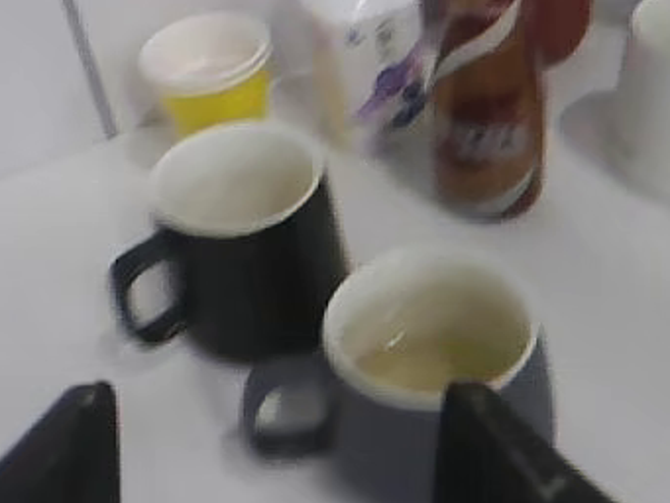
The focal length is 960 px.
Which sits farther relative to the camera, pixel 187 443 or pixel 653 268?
pixel 653 268

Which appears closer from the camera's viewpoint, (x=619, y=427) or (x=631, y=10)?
(x=619, y=427)

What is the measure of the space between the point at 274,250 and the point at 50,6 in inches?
9.42

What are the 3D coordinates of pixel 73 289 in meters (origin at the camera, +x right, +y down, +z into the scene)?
(-0.140, 0.021, 0.512)

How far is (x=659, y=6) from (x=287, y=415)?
11.27 inches

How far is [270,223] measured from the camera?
41.1cm

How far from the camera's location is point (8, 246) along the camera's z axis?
54.4 centimetres

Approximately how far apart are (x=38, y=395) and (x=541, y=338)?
0.241 metres

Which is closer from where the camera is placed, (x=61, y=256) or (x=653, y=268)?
(x=653, y=268)

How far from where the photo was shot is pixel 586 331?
1.515 ft

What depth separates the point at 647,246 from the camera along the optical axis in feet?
1.648

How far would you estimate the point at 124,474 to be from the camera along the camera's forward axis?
420 millimetres

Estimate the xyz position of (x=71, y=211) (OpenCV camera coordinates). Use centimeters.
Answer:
(-15.7, -2.4, 56.4)

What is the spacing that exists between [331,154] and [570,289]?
17.3 cm

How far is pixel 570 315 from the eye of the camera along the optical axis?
1.543 feet

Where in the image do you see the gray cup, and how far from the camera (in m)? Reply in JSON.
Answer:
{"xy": [437, 344], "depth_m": 0.413}

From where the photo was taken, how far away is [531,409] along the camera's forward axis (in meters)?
0.355

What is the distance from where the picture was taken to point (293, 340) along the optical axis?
0.452 metres
